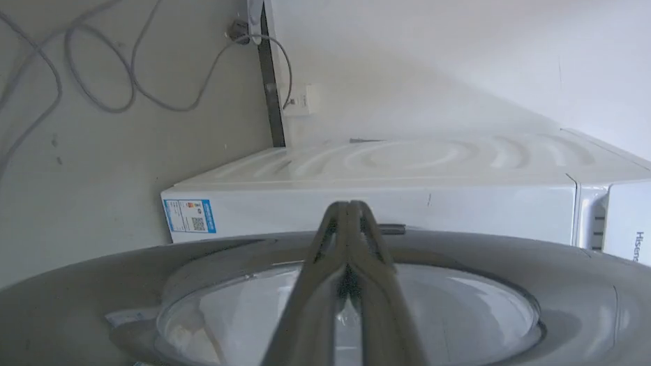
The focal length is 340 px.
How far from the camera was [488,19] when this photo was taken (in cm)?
92.4

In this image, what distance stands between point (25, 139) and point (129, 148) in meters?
0.166

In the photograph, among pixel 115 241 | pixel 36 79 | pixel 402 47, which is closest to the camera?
pixel 36 79

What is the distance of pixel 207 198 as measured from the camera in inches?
26.83

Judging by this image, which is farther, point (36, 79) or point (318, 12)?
point (318, 12)

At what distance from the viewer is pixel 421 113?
3.352 ft

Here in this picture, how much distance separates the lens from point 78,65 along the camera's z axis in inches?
22.82

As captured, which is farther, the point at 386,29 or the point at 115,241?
the point at 386,29

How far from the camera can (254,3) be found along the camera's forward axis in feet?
3.343

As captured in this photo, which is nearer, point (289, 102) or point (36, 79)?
point (36, 79)

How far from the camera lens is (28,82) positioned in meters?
0.514

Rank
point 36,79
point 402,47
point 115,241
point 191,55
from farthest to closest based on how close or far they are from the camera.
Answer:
1. point 402,47
2. point 191,55
3. point 115,241
4. point 36,79

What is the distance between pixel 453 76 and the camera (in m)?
0.980

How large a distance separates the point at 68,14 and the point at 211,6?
36.7 cm

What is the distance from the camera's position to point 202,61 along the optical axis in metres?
0.839

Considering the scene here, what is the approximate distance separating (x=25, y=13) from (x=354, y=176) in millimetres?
573

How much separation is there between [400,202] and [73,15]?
62.0 cm

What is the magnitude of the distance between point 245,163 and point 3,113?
48.0cm

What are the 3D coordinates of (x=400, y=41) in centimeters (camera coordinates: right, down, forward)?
(22.3, -42.3, 100.8)

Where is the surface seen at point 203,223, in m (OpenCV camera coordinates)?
(-0.240, 0.082, 0.690)

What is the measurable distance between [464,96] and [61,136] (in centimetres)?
94.6

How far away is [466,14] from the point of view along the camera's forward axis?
93.8 centimetres

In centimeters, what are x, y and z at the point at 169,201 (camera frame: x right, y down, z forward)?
(-31.6, 3.8, 71.5)
